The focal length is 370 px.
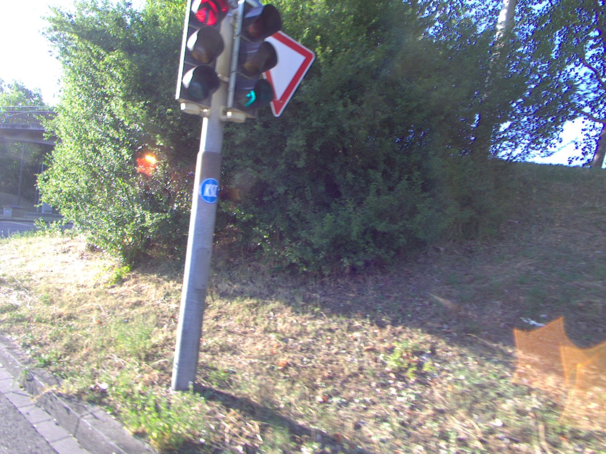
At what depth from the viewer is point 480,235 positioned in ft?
21.5

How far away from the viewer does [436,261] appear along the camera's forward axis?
5.86 metres

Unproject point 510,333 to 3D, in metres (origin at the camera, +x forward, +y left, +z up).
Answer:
(3.99, -2.18, -1.08)

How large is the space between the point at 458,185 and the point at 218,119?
13.7 feet

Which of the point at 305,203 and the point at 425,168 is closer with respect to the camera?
the point at 425,168

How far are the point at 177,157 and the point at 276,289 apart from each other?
2.65 m

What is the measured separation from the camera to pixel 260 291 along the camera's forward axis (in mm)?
5440

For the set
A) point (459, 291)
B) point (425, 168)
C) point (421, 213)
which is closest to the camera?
point (459, 291)

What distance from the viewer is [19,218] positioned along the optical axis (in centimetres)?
2869

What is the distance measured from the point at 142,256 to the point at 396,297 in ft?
16.3

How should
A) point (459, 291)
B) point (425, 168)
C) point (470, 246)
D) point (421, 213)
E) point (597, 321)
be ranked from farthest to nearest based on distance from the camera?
point (470, 246), point (425, 168), point (421, 213), point (459, 291), point (597, 321)

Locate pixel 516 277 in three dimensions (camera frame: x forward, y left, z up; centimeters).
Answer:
(510, -284, -65)

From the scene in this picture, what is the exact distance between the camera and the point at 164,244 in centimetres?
712

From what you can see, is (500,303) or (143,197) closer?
(500,303)

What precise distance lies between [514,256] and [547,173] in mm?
5478

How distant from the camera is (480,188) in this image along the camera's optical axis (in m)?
6.49

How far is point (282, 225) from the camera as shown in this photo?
572cm

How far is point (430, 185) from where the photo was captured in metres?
6.74

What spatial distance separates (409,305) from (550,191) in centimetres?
645

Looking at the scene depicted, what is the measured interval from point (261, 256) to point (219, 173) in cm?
334

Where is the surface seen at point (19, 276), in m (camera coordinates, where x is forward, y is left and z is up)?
(6.52, 5.12, -0.86)

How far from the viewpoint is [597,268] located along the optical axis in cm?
531

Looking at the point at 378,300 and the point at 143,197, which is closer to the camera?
the point at 378,300
